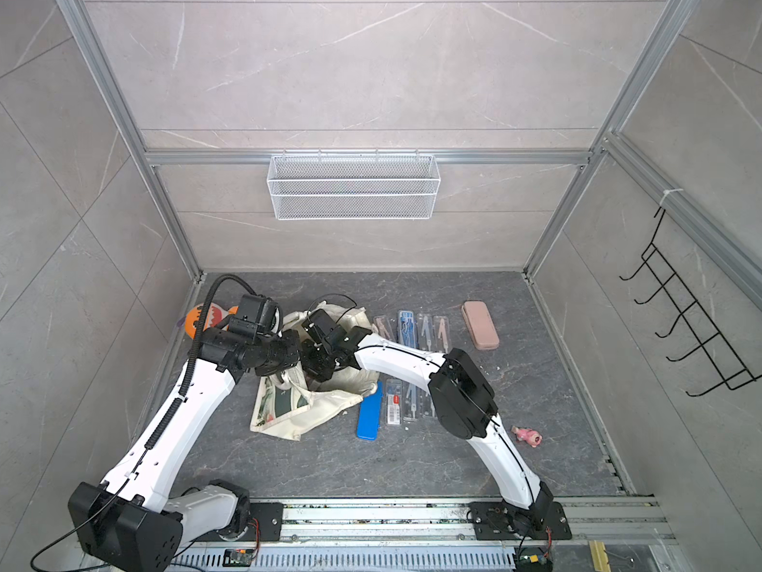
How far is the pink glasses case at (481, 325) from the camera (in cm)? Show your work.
Physical size ≈ 16.5 cm
Edge pixels: (472, 300), (490, 350)
Size in the image = √((490 - 472)² + (350 - 300)²) = 53 px
Focal length ≈ 350 px
Distance = focal length × physical size / size in the image = 350 × 16.5 / 53 = 109.0 cm
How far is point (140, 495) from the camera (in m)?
0.388
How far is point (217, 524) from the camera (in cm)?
60.4
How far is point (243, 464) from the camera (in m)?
0.831
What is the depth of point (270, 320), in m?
0.605
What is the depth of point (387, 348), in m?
0.664
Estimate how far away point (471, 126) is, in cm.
89.0
